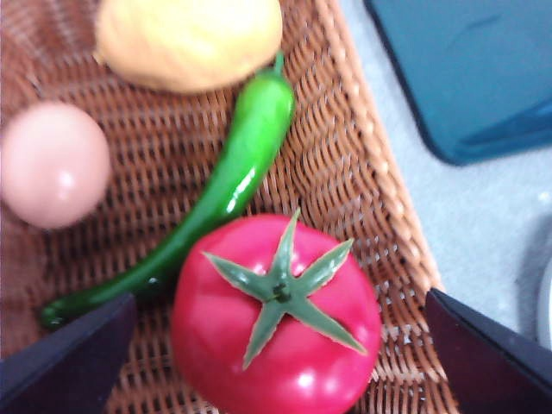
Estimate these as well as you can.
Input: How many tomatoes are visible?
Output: There is one tomato.
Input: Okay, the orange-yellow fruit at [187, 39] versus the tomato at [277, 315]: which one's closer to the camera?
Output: tomato
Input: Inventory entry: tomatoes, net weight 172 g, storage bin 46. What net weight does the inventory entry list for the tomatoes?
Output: The entry lists a net weight of 172 g.
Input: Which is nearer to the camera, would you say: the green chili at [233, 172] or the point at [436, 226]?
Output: green chili at [233, 172]
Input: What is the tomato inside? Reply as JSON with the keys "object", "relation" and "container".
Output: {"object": "tomato", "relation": "in", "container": "woven basket"}
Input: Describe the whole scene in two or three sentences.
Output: A brown woven basket holds a red tomato, a long green pepper, a pale pink egg-shaped object and a rounded yellow item. The basket sits on a light grey surface, with a dark teal item beside it and the edge of something white at the right. Dark gripper fingers show at the lower left and lower right.
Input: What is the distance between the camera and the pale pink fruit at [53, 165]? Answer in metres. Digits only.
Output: 0.165
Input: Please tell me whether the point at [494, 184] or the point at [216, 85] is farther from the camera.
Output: point at [494, 184]
